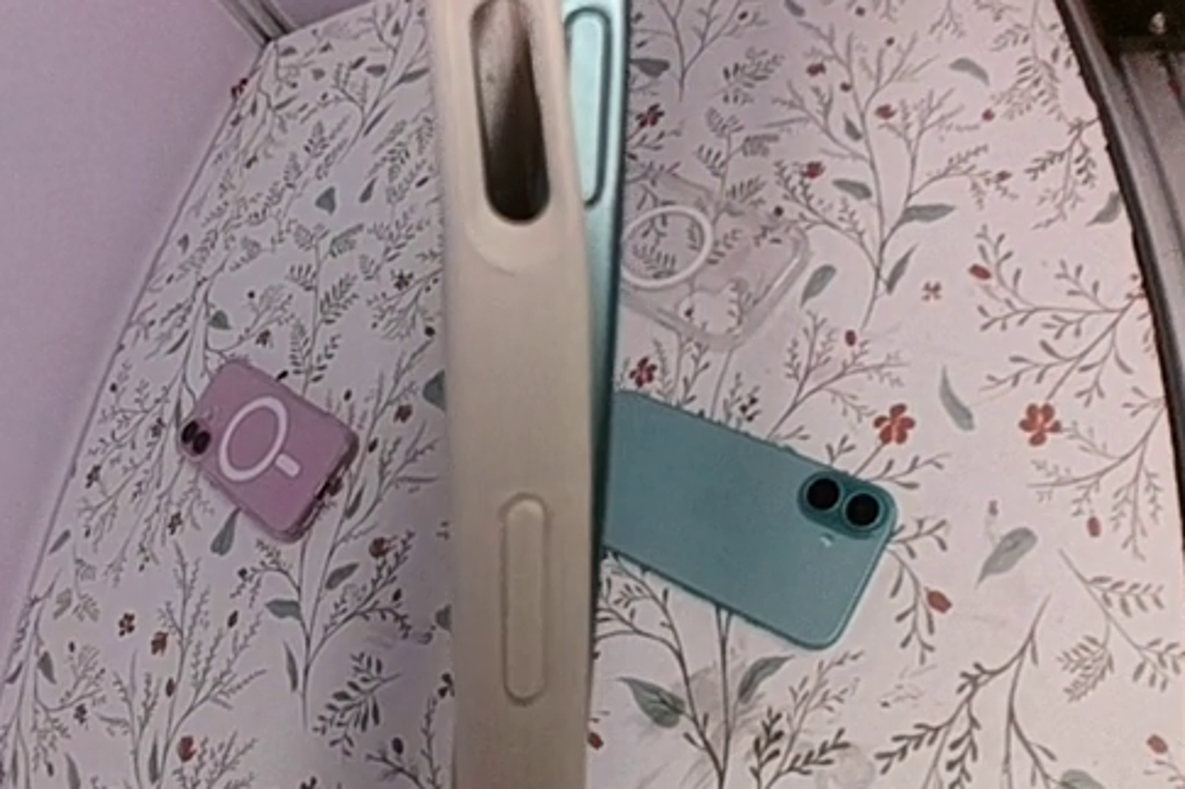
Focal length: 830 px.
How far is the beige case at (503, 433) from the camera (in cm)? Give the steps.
Actual span: about 1.1 cm
Endpoints: (450, 435), (589, 430)
Span in pixels = sqrt((589 - 450)^2 + (435 - 430)^2) = 139 px
Depth = focal length * actual span / span in pixels = 830 * 1.1 / 139 = 6.6 cm
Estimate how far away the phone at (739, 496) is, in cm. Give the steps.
Actual span: about 7.0 cm
Endpoints: (698, 594), (763, 441)
Span in pixels = sqrt((763 - 698)^2 + (594 - 441)^2) = 166 px
Depth = focal length * actual span / span in pixels = 830 * 7.0 / 166 = 35.0 cm
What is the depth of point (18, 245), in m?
0.586
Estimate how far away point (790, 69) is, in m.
0.439
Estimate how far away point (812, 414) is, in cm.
34.6
